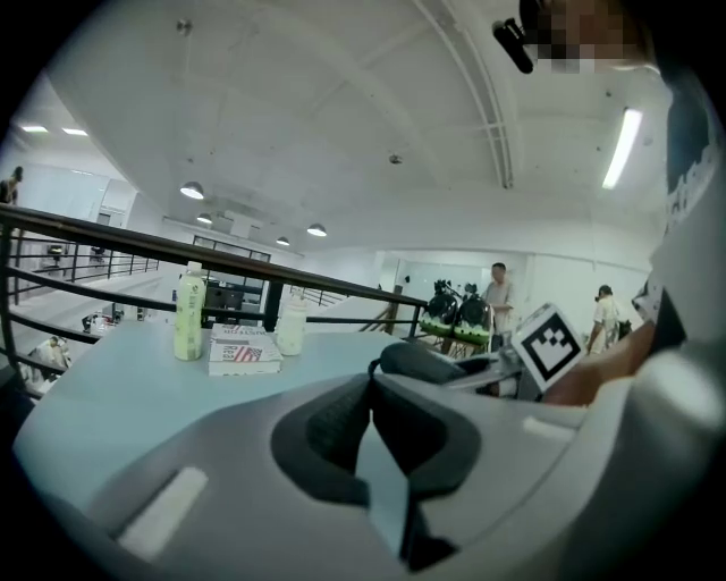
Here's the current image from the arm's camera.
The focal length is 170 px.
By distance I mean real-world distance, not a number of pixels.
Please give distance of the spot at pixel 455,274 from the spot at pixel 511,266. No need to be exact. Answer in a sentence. A straight line from the spot at pixel 455,274 to the spot at pixel 511,266 would be 5 feet long.
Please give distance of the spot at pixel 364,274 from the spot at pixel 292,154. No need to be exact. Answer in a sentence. A straight line from the spot at pixel 364,274 to the spot at pixel 292,154 would be 12 feet long.
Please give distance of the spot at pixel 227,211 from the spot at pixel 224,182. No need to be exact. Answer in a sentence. A straight line from the spot at pixel 227,211 to the spot at pixel 224,182 would be 4 feet long.
